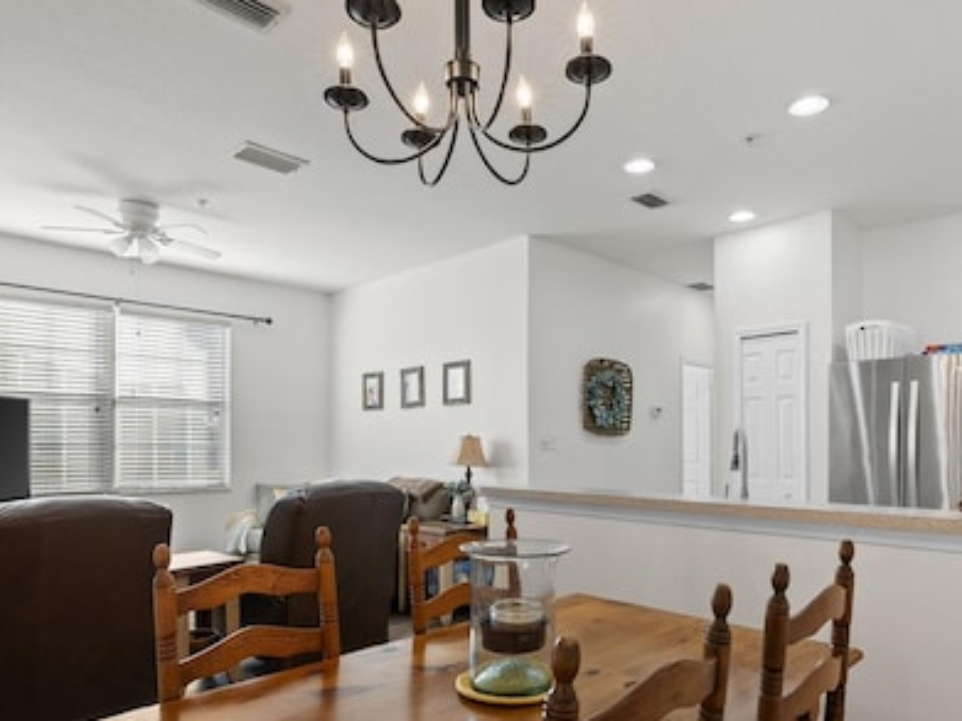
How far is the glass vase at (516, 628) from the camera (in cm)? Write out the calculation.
Endpoints: (516, 539), (516, 697)
True size ~ 33.1 cm
Size in the image = 697 - 539 = 158 px
Focal length ~ 680 px
Distance from the camera = focal length * true size / size in the image = 680 * 33.1 / 158 = 142.5 cm
